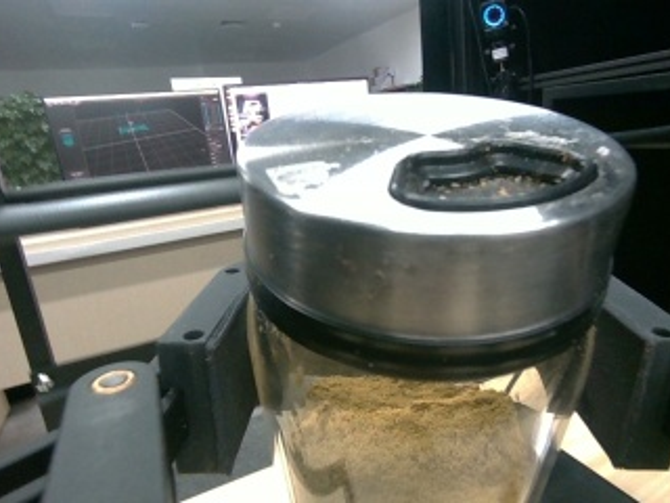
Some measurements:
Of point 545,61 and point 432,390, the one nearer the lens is point 432,390.
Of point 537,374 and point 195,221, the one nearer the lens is point 537,374.
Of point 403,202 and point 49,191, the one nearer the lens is point 403,202.
